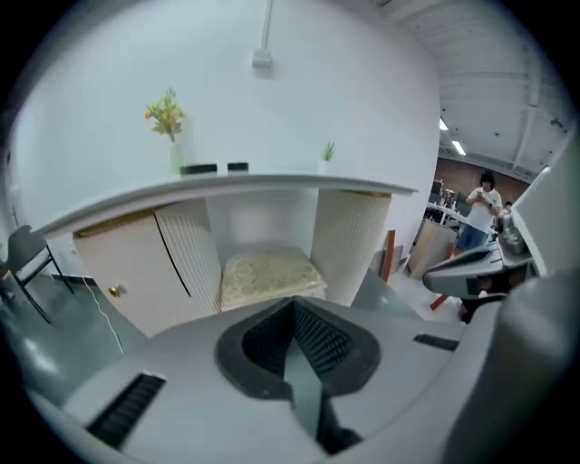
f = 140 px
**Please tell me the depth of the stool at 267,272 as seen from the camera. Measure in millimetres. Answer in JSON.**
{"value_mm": 465}

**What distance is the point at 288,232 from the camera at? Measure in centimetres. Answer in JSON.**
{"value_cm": 81}

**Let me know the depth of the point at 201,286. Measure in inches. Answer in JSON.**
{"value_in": 12}

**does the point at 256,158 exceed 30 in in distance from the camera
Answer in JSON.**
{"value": false}

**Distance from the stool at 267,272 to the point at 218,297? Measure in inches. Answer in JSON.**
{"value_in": 7}

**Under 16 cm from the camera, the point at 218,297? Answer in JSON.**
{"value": false}

